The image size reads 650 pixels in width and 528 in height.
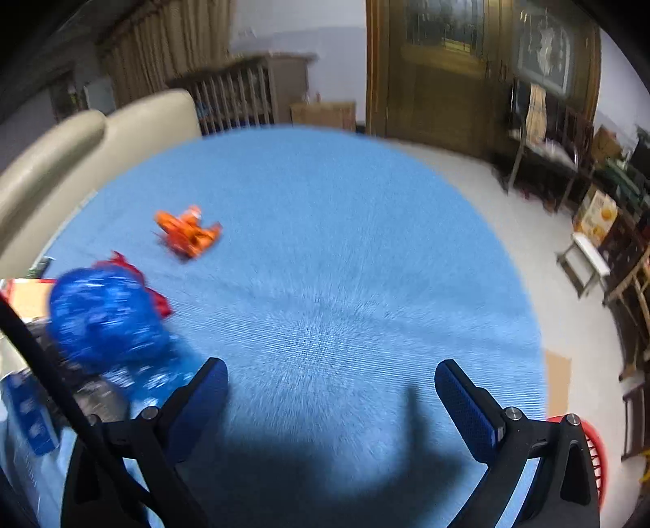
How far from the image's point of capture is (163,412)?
0.063 m

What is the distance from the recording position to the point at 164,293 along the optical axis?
187mm

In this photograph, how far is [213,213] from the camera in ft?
0.867

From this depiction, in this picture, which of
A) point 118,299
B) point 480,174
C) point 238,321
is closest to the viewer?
point 118,299

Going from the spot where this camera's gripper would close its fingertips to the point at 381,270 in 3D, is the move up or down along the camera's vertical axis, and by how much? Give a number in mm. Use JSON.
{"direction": "up", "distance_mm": 49}

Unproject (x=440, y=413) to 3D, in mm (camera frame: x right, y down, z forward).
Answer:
(63, 72, 118)

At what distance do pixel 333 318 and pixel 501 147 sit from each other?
8.341ft

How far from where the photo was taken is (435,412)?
0.119 metres

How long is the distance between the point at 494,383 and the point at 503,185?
7.263 feet

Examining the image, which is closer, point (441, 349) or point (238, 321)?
point (441, 349)

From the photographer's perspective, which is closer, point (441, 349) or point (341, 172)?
point (441, 349)

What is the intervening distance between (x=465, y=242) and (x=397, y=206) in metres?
0.082

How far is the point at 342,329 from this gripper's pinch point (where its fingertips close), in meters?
0.032

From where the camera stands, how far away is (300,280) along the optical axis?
0.188 metres

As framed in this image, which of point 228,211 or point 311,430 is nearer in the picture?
point 311,430

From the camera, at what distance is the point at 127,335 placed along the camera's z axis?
9.9 cm

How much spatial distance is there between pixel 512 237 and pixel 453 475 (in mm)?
1534

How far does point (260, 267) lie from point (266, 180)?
0.171 m

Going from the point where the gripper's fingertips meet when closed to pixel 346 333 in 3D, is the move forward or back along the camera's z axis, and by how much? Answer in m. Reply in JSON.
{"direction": "forward", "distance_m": 0.028}

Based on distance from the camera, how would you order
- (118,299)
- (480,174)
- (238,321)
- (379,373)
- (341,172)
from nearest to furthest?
(118,299) < (379,373) < (238,321) < (341,172) < (480,174)

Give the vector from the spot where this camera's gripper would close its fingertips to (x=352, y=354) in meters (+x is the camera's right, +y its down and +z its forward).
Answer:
(0.013, 0.005, 0.018)

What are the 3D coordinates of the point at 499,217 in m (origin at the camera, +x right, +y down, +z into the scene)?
(1.103, -0.447, 1.303)

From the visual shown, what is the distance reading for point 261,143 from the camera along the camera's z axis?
1.434ft

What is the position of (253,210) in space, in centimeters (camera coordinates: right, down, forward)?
(-8.3, -8.3, 25.9)

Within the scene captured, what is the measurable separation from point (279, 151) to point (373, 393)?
0.408 metres

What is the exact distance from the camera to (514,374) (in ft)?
0.412

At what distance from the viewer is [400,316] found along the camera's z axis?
0.536 feet
